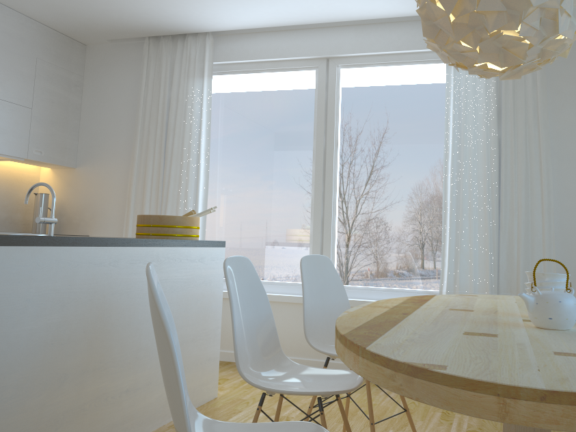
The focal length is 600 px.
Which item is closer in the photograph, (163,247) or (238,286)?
(238,286)

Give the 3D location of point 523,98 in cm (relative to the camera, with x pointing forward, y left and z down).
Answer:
(422, -169, -84)

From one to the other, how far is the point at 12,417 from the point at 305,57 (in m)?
3.48

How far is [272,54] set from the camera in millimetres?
4952

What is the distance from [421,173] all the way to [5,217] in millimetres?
3534

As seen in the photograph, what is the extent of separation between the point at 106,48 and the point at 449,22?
13.8 ft

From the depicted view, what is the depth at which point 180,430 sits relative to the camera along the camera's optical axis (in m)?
1.31

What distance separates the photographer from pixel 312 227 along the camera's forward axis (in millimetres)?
4843

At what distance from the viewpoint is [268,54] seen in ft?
16.3

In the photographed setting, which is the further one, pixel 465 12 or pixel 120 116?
pixel 120 116

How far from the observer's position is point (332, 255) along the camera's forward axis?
478 cm

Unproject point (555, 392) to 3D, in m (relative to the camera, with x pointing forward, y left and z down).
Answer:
(1.05, -0.46, 0.30)

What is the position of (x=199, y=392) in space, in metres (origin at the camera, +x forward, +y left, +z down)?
(3.60, 0.51, 1.01)

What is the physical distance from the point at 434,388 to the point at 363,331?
19.8 inches

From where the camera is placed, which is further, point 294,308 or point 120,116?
point 120,116

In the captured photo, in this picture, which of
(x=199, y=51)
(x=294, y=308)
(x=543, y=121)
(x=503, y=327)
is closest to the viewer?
(x=503, y=327)

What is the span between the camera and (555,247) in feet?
13.7

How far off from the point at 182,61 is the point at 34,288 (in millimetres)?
3249

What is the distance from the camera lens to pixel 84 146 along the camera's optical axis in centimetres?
551

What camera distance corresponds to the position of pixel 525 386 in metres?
1.07

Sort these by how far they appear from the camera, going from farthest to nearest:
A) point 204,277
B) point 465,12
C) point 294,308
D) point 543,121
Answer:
point 294,308, point 543,121, point 204,277, point 465,12

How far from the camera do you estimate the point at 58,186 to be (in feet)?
18.3

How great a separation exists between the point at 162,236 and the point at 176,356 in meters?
2.32
